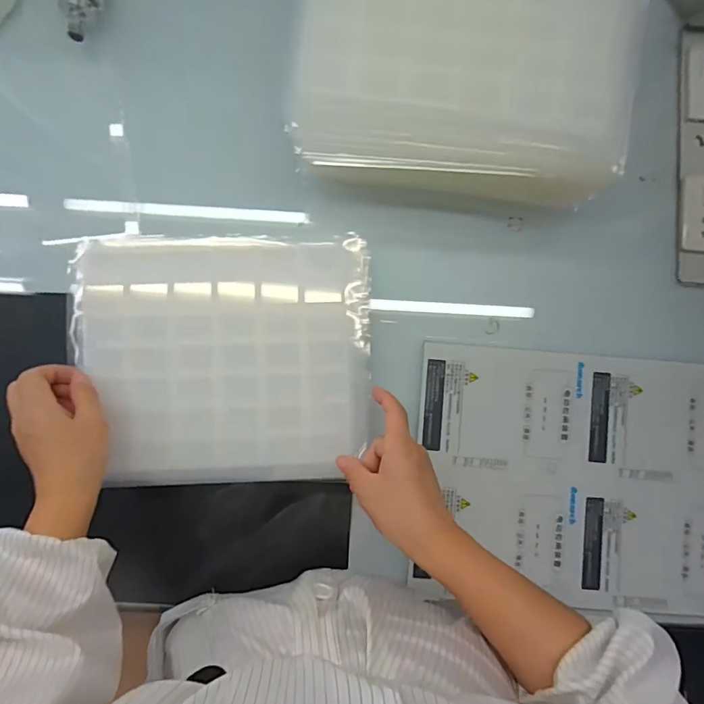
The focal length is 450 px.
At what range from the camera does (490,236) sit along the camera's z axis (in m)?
0.59

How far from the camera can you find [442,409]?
19.16 inches

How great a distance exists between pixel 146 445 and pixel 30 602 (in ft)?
0.47

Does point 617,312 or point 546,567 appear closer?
point 546,567

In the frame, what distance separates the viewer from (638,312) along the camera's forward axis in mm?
542

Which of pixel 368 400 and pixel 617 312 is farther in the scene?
pixel 617 312

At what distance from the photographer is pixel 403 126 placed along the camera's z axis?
1.311ft

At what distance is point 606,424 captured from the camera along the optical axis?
0.49 metres

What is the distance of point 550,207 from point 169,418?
44.6cm

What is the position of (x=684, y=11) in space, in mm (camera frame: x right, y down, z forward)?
(384, -393, 522)

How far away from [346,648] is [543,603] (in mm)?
153

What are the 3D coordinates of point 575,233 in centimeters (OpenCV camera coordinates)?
(27.9, -14.8, 56.2)

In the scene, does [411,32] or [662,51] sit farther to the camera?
[662,51]

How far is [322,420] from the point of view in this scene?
1.450 feet

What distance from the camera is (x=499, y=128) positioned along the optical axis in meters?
0.39

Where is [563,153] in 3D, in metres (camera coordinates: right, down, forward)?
(0.183, -0.172, 0.389)

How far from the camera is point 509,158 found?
404mm

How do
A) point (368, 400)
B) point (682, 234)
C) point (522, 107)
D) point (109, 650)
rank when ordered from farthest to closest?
point (682, 234) > point (368, 400) > point (522, 107) > point (109, 650)

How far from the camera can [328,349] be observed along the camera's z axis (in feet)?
1.46

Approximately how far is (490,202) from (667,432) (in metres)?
0.32

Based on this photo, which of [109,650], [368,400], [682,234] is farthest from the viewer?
[682,234]

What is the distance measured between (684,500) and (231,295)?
52.9cm

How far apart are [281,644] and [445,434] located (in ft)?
0.84
